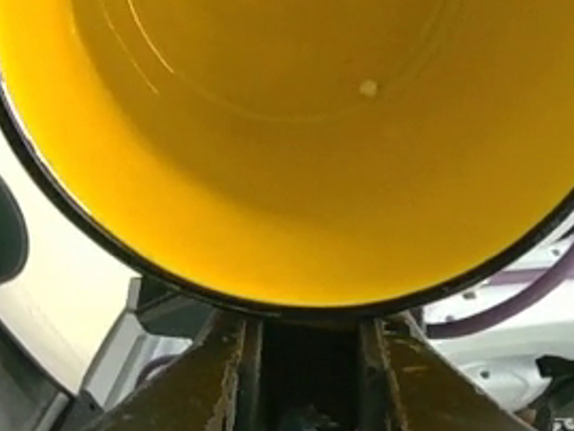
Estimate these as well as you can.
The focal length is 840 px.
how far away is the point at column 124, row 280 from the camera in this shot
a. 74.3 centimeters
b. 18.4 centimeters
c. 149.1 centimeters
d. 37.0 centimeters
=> a
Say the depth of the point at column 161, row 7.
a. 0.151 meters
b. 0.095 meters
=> a
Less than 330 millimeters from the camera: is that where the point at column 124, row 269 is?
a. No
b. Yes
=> a
